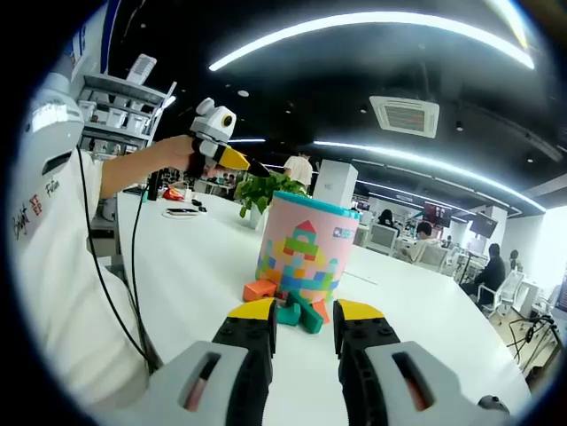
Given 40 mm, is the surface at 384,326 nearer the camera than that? No.
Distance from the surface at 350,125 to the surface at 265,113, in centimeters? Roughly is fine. Roughly 190 cm.
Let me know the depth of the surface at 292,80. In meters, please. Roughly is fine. Maybe 2.34 m.
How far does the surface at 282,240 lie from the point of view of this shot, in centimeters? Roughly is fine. I'd say 34 cm.
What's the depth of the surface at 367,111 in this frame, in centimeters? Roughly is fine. About 261 cm.
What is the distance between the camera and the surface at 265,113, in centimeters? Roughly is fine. Its depth is about 369 cm.
